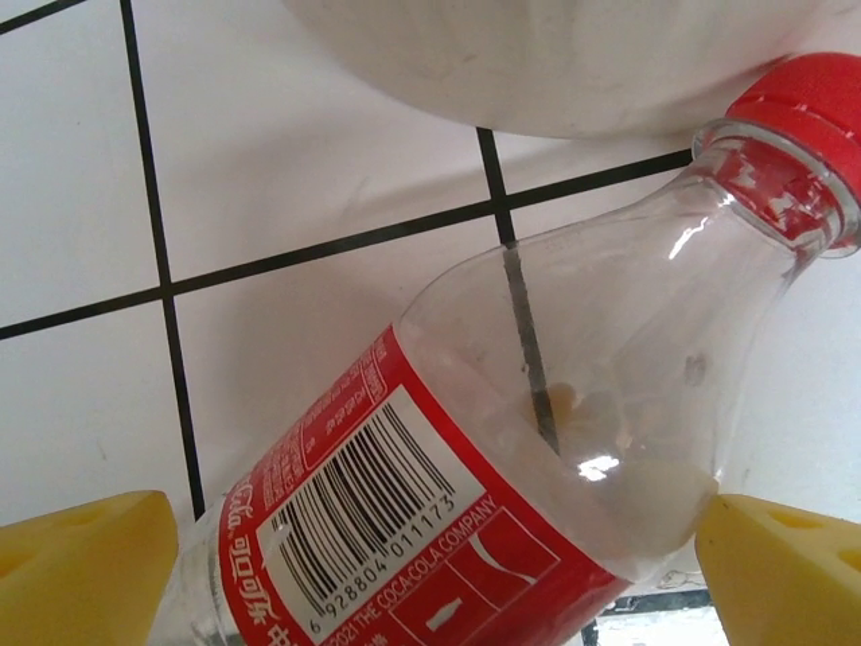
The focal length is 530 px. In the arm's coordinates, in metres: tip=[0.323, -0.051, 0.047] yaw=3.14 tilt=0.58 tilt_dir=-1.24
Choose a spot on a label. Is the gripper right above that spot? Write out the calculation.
Label: at (371, 532)
Going straight down, the gripper lands at: (435, 519)
Error right in the picture ≈ -0.003 m
Error up in the picture ≈ 0.005 m (as if seen from straight overhead; perspective puts the point's pixel below the landing spot)
Picture right, in the arm's axes = (cos(yaw), sin(yaw)) = (cos(3.14), sin(3.14)) = (-1.000, 0.002)
Picture up, in the arm's axes = (-sin(yaw), cos(yaw)) = (-0.002, -1.000)
Move = error right × picture right + error up × picture up = -0.003 × (-1.000, 0.002) + 0.005 × (-0.002, -1.000) = (0.003, -0.005) m
New position = tip + move = (0.323, -0.051) + (0.003, -0.005) = (0.326, -0.056) m
Distance to move = √(0.003² + (-0.005)²) = 0.006 m
Lined up (within 0.02 m)? 0.006 < 0.02, so yes
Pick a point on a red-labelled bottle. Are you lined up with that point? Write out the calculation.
Red-labelled bottle: at (515, 456)
Going straight down, the gripper lands at: (435, 519)
Error right in the picture ≈ 0.016 m
Error up in the picture ≈ 0.015 m
Picture right, in the arm's axes = (cos(yaw), sin(yaw)) = (cos(3.14), sin(3.14)) = (-1.000, 0.002)
Picture up, in the arm's axes = (-sin(yaw), cos(yaw)) = (-0.002, -1.000)
Move = error right × picture right + error up × picture up = 0.016 × (-1.000, 0.002) + 0.015 × (-0.002, -1.000) = (-0.016, -0.015) m
New position = tip + move = (0.323, -0.051) + (-0.016, -0.015) = (0.307, -0.066) m
Distance to move = √((-0.016)² + (-0.015)²) = 0.022 m
Lined up (within 0.02 m)? 0.022 ≥ 0.02, so no
